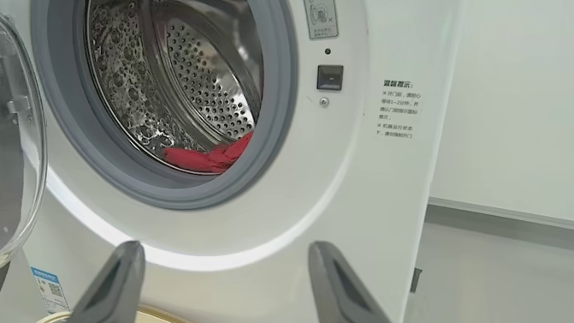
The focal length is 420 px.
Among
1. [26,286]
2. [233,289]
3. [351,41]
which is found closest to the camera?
[351,41]

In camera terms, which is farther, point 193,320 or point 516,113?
point 516,113

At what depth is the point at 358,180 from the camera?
394 mm

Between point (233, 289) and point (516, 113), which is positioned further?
point (516, 113)

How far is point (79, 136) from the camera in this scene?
1.651 ft

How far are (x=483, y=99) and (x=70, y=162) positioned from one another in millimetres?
740

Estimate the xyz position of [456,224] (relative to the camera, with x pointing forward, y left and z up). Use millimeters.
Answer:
(1042, -386, -149)

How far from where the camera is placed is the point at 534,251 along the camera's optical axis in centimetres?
93.7

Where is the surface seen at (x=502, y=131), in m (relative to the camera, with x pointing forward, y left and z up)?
(0.887, -0.396, 0.049)

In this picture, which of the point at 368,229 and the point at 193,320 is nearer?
the point at 368,229

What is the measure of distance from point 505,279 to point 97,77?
79.9 cm

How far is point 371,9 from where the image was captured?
35.1cm

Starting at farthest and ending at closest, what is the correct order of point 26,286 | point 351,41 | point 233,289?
1. point 26,286
2. point 233,289
3. point 351,41

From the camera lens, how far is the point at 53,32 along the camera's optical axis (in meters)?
0.473

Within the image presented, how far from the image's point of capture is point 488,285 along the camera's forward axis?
82.5cm

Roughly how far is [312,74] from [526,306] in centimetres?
64.0

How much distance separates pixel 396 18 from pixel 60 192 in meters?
0.441

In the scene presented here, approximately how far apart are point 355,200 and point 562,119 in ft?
2.047

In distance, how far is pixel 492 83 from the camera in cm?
86.8

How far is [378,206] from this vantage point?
1.300ft

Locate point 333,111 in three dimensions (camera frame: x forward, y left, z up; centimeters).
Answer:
(39.8, -3.8, 4.2)

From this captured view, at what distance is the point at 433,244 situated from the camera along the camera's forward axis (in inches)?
37.51

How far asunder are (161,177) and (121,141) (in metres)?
0.081
